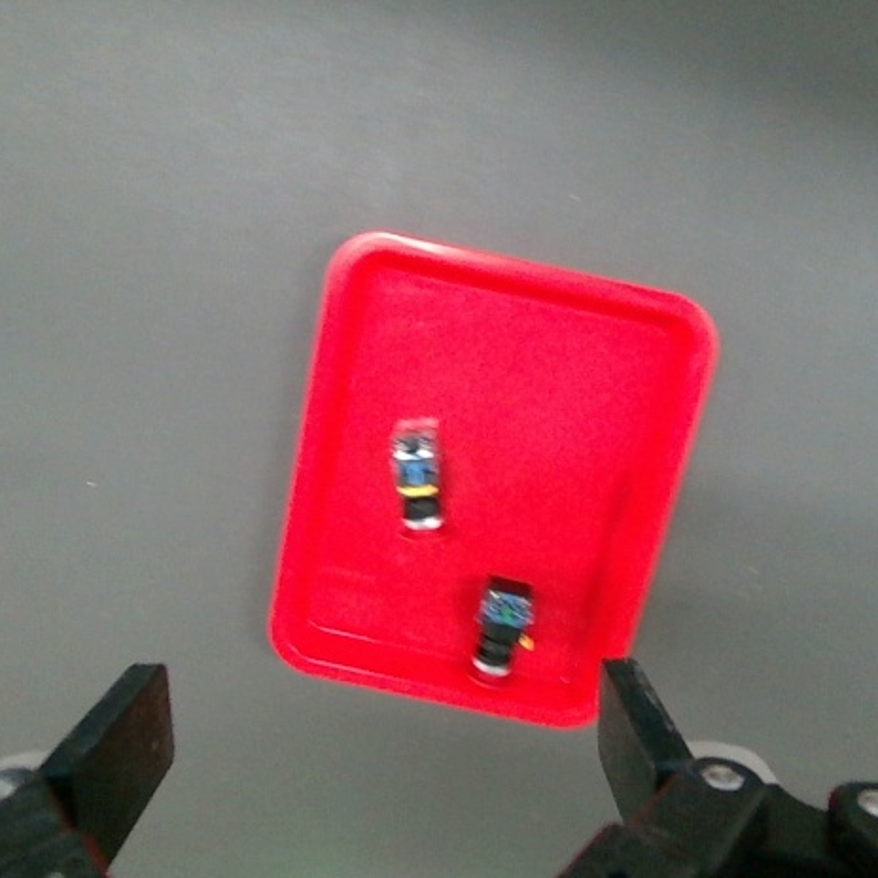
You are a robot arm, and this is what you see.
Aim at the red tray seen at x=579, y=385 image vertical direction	up
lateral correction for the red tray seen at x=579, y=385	right
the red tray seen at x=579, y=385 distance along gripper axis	37.3 centimetres
